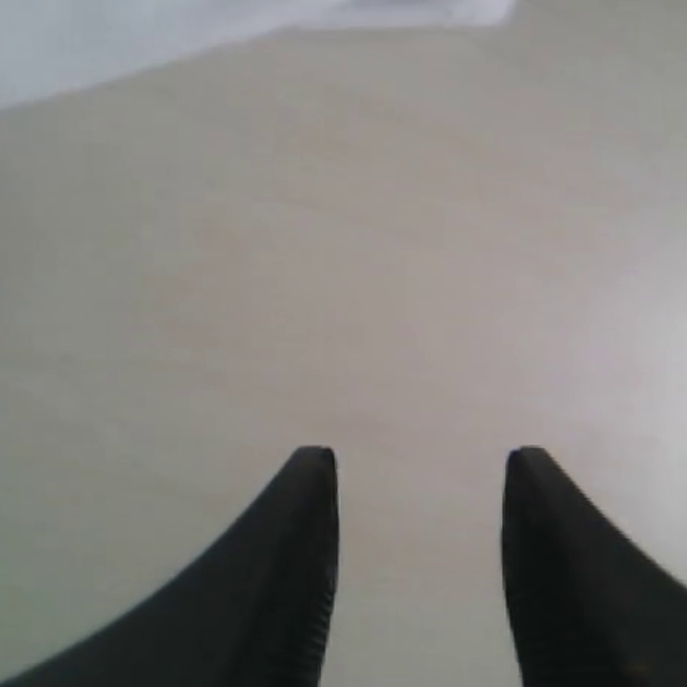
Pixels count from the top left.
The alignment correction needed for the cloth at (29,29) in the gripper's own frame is 3.6 inches left and 2.8 inches up.
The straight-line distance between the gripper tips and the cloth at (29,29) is 5.6 inches.
